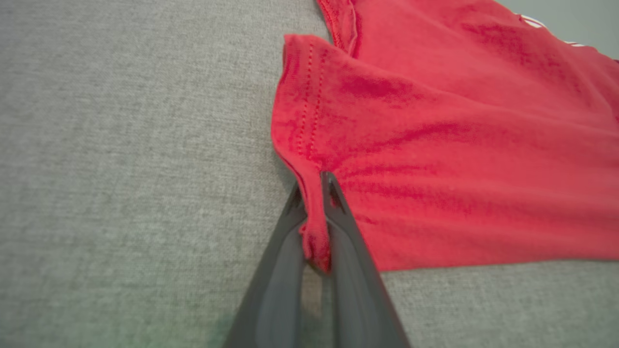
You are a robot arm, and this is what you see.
A string stretched from the spot at (557,104) to the spot at (453,144) would measure 108 mm.
From where the picture was taken, the spot at (154,124) is about 93 mm away.
The spot at (557,104) lies at roughly 148 mm from the camera.
Measured in 3D, the distance from the spot at (285,166) to the spot at (393,181) is 45 mm.
